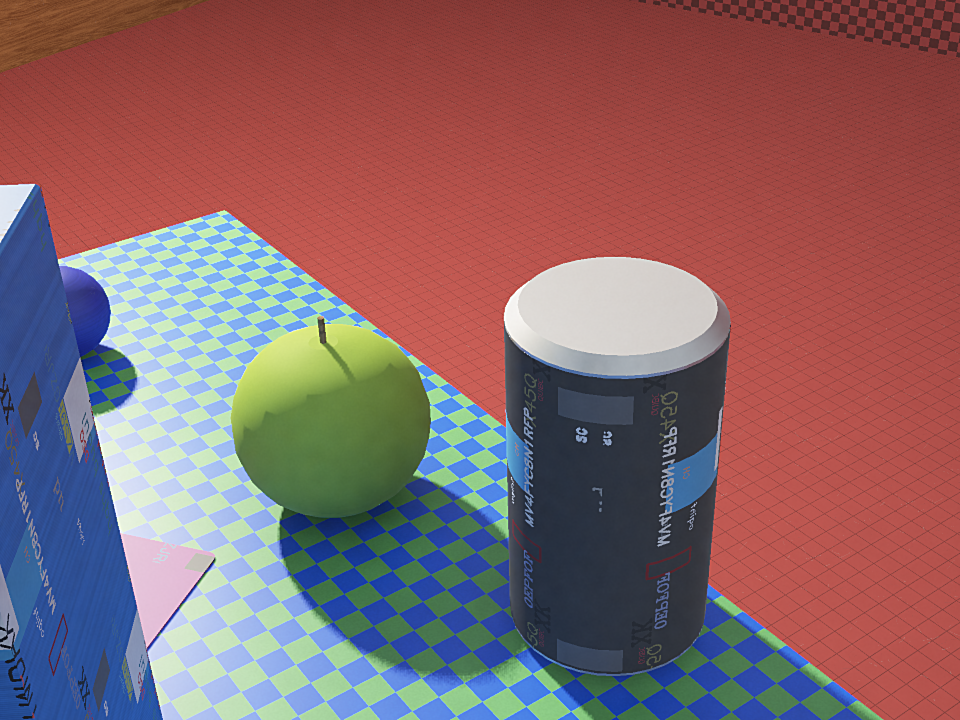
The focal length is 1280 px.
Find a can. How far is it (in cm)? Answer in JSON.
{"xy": [612, 460], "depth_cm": 36.3}
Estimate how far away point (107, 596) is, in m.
0.291
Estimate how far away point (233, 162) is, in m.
2.621
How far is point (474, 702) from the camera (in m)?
0.406
